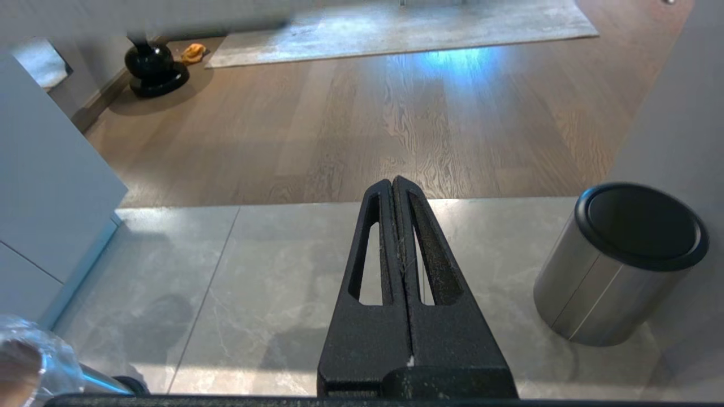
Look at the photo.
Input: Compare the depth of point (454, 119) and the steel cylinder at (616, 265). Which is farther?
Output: point (454, 119)
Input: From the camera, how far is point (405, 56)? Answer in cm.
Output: 173.5
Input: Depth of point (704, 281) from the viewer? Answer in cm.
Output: 67.3
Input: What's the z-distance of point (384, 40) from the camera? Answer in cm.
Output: 186.1
